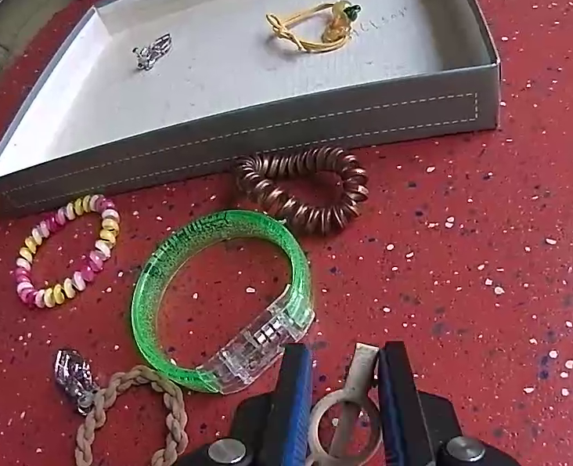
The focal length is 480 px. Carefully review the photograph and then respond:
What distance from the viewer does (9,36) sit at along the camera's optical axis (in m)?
0.814

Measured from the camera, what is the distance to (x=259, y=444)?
0.078m

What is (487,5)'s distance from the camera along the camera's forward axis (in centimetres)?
26.1

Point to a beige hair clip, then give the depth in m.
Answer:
(342, 433), 0.112 m

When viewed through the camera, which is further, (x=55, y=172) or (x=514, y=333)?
(x=55, y=172)

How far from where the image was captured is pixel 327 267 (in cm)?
18.8

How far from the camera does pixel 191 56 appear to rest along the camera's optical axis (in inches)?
12.31

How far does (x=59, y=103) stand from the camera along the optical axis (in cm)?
33.1

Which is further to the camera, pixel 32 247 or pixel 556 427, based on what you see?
pixel 32 247

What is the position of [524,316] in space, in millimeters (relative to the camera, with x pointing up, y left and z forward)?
(-29, -82, 151)

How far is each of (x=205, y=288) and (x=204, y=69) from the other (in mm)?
161

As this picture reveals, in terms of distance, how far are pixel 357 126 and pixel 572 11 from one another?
17.2cm

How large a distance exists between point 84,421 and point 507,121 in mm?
231

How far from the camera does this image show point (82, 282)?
22.1cm

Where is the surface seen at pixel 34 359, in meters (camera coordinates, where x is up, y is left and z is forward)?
(-0.061, 0.126, 0.210)

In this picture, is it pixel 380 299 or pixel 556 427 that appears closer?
pixel 556 427

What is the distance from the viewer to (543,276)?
15.6 centimetres

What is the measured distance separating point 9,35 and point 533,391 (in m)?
1.050
